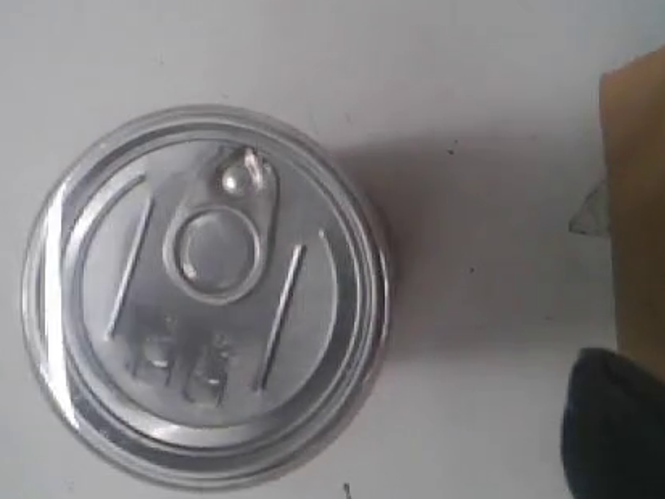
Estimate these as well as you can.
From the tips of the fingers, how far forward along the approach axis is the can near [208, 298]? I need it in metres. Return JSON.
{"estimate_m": 0.039}
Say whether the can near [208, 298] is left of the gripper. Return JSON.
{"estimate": true}
